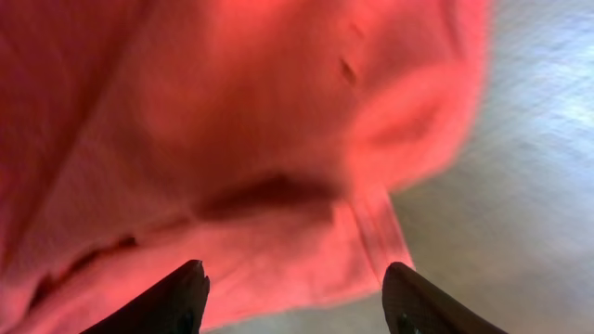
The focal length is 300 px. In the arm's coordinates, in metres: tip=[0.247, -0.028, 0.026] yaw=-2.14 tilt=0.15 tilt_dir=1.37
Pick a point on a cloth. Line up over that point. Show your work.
Cloth: at (251, 181)
Spot straight below the gripper: (306, 209)
Error right in the image ≈ -0.023 m
Error up in the image ≈ 0.013 m
Image right, in the arm's axes = (cos(yaw), sin(yaw)) = (cos(-2.14), sin(-2.14)) = (-0.539, -0.842)
Image up, in the arm's axes = (-sin(yaw), cos(yaw)) = (0.842, -0.539)
Move = error right * image right + error up * image up = -0.023 * (-0.539, -0.842) + 0.013 * (0.842, -0.539) = (0.023, 0.012) m
Goal = tip + move = (0.247, -0.028) + (0.023, 0.012) = (0.270, -0.016) m
Length of the move = sqrt(0.023^2 + 0.012^2) = 0.026 m
Lined up already (within 0.02 m)? 0.026 >= 0.02, so no
